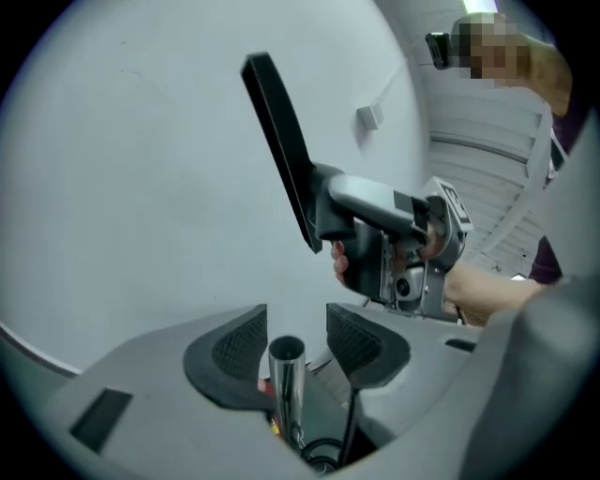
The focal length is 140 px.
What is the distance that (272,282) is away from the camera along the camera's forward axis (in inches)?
14.41

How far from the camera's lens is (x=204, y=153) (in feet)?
0.585

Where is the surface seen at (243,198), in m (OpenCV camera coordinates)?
(-0.106, -0.076, 0.246)

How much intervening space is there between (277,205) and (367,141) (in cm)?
40.4

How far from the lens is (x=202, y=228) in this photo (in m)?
0.219

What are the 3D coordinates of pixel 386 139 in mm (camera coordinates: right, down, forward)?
(368, -429, 476)

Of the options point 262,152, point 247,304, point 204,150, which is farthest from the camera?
point 247,304

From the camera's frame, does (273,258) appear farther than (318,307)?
No

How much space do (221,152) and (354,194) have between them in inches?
8.74

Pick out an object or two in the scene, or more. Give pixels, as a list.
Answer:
- wand (287, 375)

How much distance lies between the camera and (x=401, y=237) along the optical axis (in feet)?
0.399

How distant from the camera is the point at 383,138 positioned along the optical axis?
0.460m

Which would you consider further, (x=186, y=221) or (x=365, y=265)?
(x=186, y=221)

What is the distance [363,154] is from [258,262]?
46.9 cm

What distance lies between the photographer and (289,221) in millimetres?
332

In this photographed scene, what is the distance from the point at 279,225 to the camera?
319mm

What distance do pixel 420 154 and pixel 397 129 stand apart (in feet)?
2.294

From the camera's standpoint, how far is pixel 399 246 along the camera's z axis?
134mm
